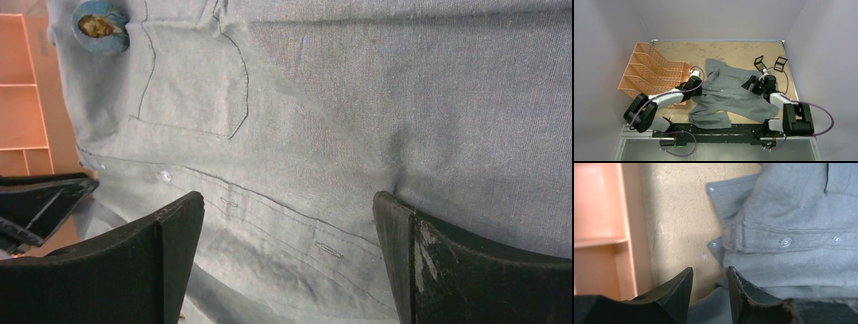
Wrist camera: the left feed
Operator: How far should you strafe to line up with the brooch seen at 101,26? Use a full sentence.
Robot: In the left-right direction, the brooch seen at 101,26 is displaced from the claw by 163 millimetres to the left.
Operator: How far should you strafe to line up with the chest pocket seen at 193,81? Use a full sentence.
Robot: In the left-right direction, the chest pocket seen at 193,81 is displaced from the claw by 75 millimetres to the left.
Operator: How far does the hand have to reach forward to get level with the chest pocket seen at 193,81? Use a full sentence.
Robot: In the gripper's forward direction, the gap from the tips to the chest pocket seen at 193,81 measures 112 millimetres.
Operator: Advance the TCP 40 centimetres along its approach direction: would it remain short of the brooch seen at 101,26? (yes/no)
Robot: no
